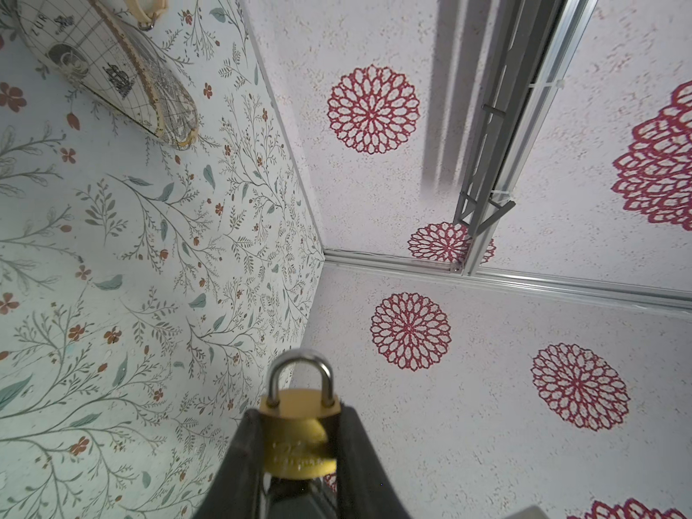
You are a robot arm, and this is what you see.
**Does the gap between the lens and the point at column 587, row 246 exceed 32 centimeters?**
yes

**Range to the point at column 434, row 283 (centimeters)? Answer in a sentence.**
The point at column 434, row 283 appears at a camera distance of 89.2 centimeters.

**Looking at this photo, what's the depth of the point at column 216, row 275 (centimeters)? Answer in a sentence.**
Relative to the camera, the point at column 216, row 275 sits at a depth of 40.5 centimeters.

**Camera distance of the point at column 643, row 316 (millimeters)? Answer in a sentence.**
The estimated depth of the point at column 643, row 316 from the camera is 768 millimeters.

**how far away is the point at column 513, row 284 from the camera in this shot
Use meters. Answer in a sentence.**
Seen from the camera, the point at column 513, row 284 lies at a depth of 0.841 meters.

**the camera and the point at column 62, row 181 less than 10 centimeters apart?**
no

